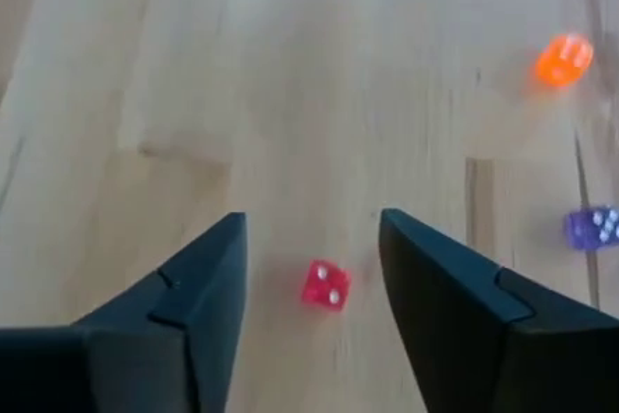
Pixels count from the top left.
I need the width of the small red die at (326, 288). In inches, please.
around 0.5 inches
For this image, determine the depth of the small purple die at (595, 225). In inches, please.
around 6.0 inches
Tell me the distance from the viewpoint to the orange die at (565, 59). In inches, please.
around 6.8 inches
